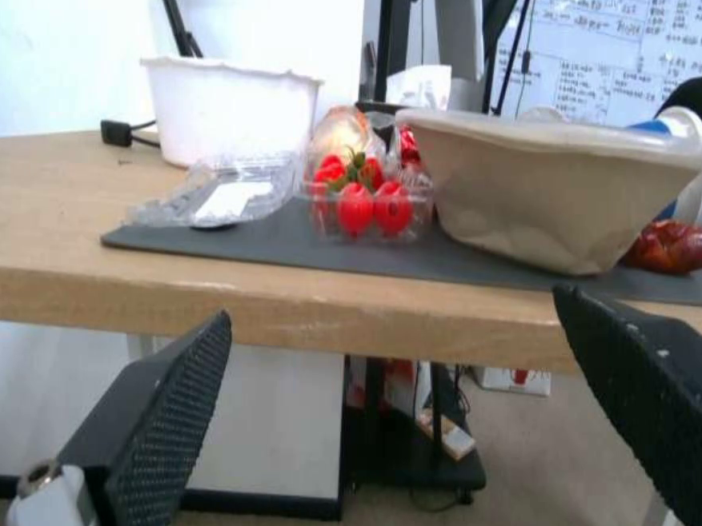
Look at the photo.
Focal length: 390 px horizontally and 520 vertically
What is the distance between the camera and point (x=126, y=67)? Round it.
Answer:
78 centimeters.
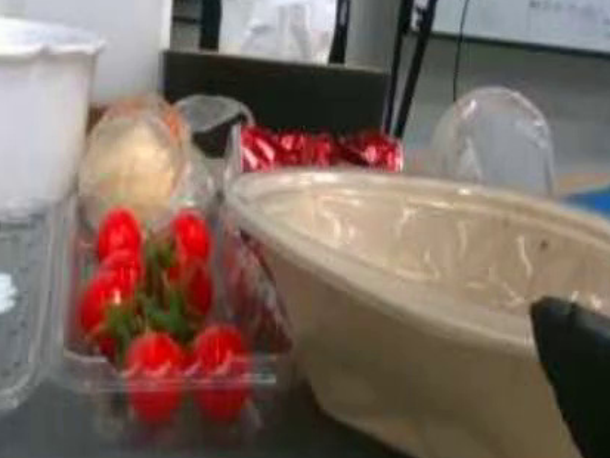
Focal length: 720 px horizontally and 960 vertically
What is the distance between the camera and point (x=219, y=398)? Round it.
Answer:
27 centimeters.
